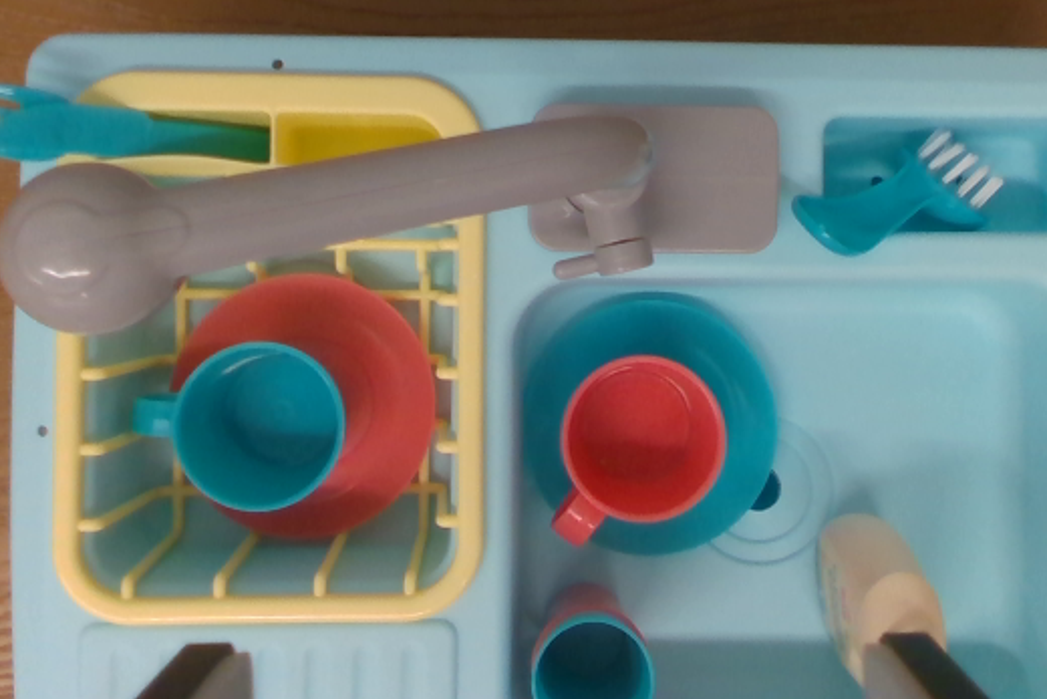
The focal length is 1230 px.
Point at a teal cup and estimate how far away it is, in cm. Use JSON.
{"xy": [588, 661], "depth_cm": 46.5}
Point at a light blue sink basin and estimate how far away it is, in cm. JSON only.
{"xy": [979, 397], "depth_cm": 48.6}
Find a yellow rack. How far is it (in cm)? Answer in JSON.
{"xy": [445, 415], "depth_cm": 45.3}
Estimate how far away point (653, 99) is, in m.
0.417
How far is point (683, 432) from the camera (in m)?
0.475
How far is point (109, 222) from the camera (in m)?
0.227
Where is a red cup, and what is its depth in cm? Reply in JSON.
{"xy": [641, 440], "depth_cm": 47.7}
